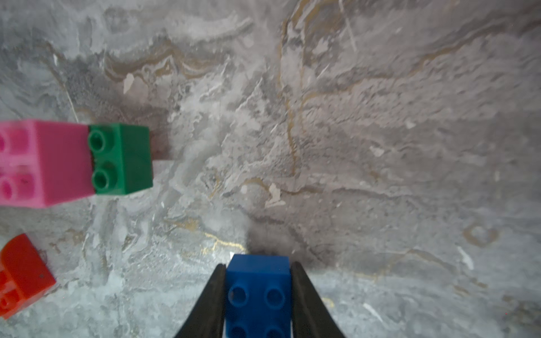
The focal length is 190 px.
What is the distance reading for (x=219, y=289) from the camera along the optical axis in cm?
7.6

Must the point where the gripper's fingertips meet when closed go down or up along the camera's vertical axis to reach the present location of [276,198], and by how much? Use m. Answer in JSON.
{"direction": "up", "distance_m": 0.032}

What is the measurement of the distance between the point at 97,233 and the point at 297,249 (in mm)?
148

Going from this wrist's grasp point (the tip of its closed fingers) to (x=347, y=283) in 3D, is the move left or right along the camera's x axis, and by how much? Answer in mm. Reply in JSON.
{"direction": "right", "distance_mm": 52}

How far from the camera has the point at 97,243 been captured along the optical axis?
0.469ft

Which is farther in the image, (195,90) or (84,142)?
(195,90)

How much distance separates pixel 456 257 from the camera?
0.100 m

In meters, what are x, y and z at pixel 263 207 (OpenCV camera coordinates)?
(0.002, 0.023, 0.117)

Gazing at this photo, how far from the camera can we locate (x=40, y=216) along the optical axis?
151mm

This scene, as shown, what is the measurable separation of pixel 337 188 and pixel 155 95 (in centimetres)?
12.6

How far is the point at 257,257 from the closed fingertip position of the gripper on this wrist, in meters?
0.008

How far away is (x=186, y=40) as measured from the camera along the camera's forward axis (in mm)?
116

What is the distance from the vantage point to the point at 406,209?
4.03 inches

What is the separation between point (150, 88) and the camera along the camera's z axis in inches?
4.86

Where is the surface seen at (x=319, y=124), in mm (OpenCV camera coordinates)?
(33, -22, 106)

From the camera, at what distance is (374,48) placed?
0.322 ft

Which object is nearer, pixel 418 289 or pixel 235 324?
pixel 235 324

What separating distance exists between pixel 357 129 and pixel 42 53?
0.222 metres

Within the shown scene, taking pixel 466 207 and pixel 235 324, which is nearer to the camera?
pixel 235 324

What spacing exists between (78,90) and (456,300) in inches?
10.44

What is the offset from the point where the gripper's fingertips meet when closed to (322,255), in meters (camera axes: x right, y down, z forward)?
(0.037, -0.001, 0.018)

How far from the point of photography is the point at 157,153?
12.7cm

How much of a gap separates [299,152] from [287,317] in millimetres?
74

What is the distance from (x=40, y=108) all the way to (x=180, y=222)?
0.443ft

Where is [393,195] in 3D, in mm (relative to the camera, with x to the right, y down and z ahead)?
(73, 15, 103)
